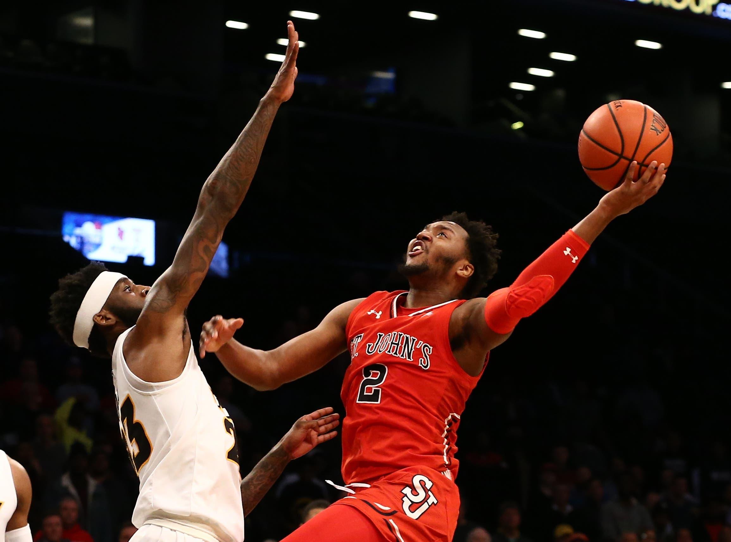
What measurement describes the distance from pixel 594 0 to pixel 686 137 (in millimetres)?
6178

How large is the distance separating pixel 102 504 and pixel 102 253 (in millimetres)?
5440

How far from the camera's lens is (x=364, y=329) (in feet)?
15.7

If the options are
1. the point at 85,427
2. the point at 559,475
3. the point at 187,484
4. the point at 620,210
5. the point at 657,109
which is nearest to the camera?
the point at 187,484

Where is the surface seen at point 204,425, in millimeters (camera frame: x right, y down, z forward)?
(-587, 564, 3789)

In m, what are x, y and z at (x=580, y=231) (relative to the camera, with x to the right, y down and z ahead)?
(0.91, -0.16, 4.38)

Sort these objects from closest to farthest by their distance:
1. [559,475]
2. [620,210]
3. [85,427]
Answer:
[620,210] → [85,427] → [559,475]

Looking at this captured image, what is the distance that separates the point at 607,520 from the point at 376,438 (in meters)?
7.33

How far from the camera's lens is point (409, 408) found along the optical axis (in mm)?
4438

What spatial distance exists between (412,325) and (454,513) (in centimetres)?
83

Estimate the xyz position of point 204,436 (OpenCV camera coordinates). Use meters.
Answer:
(-0.58, 0.60, 3.77)

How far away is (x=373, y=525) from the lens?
4133 millimetres

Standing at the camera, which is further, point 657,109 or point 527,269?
point 657,109

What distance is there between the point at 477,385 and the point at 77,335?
10.8 meters

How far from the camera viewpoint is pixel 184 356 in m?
3.80

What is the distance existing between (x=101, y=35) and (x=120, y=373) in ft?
46.3

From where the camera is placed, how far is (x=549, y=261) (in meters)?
4.32

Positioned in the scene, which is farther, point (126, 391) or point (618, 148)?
point (618, 148)

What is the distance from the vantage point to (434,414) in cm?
446

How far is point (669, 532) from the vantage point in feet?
37.8

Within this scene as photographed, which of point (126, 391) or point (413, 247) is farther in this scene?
point (413, 247)

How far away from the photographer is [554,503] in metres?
11.1

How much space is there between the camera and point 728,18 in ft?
55.2
